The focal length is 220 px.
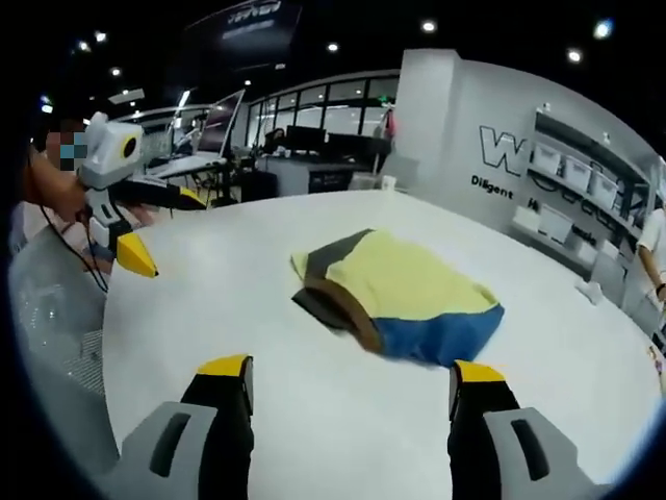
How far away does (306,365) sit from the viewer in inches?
7.65

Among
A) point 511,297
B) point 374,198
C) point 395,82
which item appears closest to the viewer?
point 511,297

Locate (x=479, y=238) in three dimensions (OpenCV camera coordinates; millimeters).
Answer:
(456, -77, 648)

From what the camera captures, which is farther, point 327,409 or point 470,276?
point 470,276

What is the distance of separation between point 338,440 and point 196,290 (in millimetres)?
255

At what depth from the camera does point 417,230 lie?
58.9 centimetres

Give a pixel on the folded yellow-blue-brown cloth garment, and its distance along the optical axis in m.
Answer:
(396, 297), 0.267 m

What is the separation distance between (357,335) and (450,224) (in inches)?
25.43

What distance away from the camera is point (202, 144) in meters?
0.657

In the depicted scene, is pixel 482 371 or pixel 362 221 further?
pixel 362 221

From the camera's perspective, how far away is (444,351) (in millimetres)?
212

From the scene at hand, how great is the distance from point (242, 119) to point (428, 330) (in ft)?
22.448

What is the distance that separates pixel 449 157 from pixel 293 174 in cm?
183.6

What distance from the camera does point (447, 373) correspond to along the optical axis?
7.80 inches

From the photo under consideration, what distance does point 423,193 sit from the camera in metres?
2.365

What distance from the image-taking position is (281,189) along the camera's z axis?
7.962 feet

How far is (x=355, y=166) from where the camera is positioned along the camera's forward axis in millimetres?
2422

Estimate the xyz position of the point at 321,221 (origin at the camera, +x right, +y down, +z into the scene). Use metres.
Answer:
(-0.059, -0.097, 0.538)
